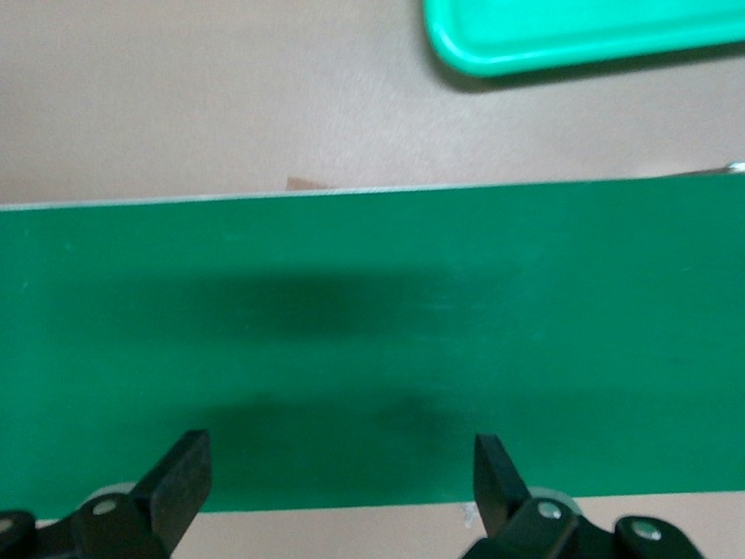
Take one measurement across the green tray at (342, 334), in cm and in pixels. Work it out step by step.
Real span: about 14.3 cm
Edge pixels: (366, 194), (379, 504)
Apparent span = sqrt((379 - 366)^2 + (504 - 194)^2) = 310 px
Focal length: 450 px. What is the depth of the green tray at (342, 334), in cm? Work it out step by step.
Distance from the camera = focal length * real span / apparent span = 450 * 14.3 / 310 = 20.8 cm
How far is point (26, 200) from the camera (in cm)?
26.2
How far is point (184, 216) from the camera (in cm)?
19.1
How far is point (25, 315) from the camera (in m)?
0.20
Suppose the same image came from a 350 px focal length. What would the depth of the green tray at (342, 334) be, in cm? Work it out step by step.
Distance from the camera = focal length * real span / apparent span = 350 * 14.3 / 310 = 16.1 cm
